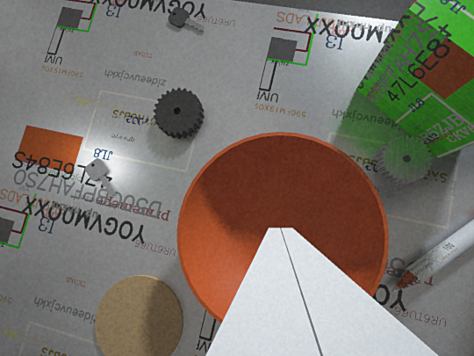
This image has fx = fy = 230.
So is the gear seen at [177, 105] left of the fingers, or right of them? Return JSON.
Answer:
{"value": "left"}
How much farther forward along the tool axis is the key seen at [99, 174] than the fingertips (cm)? Return JSON.
Answer:
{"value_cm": 11.1}
The gripper tips — how far from the bowl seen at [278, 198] (cm)? Return JSON.
Answer:
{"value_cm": 8.8}
Looking at this photo, what's the depth of the surface at [259, 169] (cm)? Return JSON.
Answer:
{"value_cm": 22.0}
left or right for the key seen at [99, 174]
Return JSON.
Answer:
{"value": "left"}
